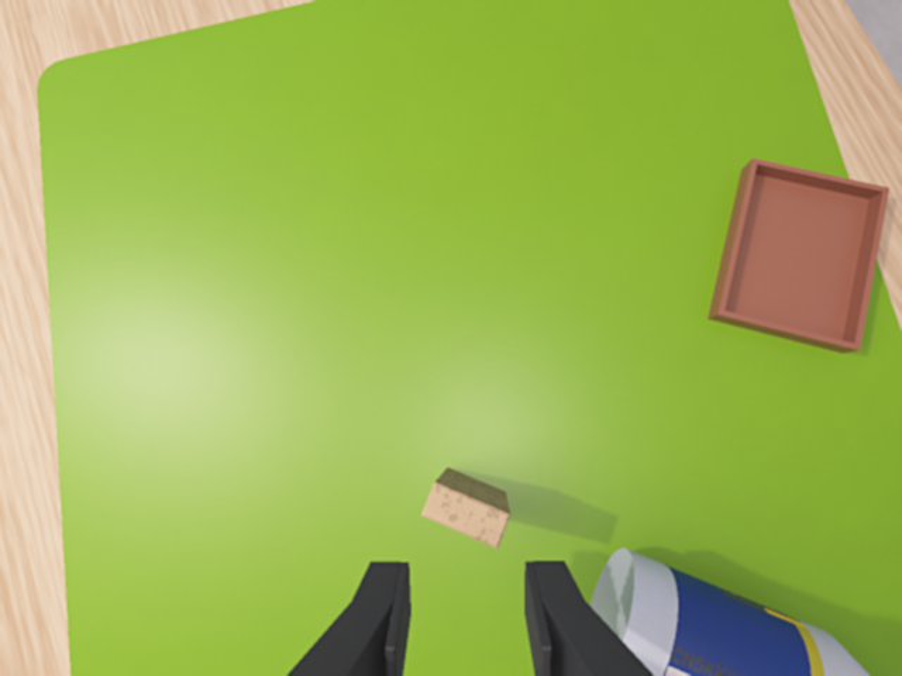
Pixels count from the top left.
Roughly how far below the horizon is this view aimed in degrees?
~80 degrees
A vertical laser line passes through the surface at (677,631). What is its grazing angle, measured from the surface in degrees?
~69 degrees
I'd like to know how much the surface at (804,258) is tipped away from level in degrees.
~0 degrees
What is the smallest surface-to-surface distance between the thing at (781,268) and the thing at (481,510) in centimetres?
~11.7 centimeters
